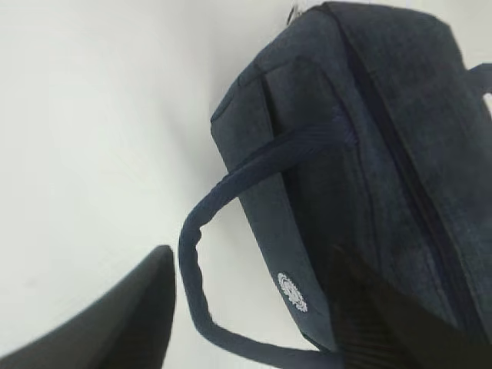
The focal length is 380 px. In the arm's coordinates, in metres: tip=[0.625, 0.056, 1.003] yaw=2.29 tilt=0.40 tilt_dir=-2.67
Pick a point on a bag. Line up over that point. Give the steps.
Bag: at (374, 297)
Spot straight below the gripper: (222, 210)
Offset right in the picture ≈ 0.022 m
Offset up in the picture ≈ 0.003 m
Picture right, in the arm's axes = (cos(yaw), sin(yaw)) = (cos(2.29), sin(2.29)) = (-0.659, 0.752)
Picture up, in the arm's axes = (-sin(yaw), cos(yaw)) = (-0.752, -0.659)
Move = offset right · picture right + offset up · picture up = 0.022 · (-0.659, 0.752) + 0.003 · (-0.752, -0.659) = (-0.017, 0.015) m
Target = tip + move = (0.625, 0.056) + (-0.017, 0.015) = (0.608, 0.071) m
Length of the move = √((-0.017)² + 0.015²) = 0.023 m
Lined up before the move (within 0.02 m)? 0.023 ≥ 0.02, so no
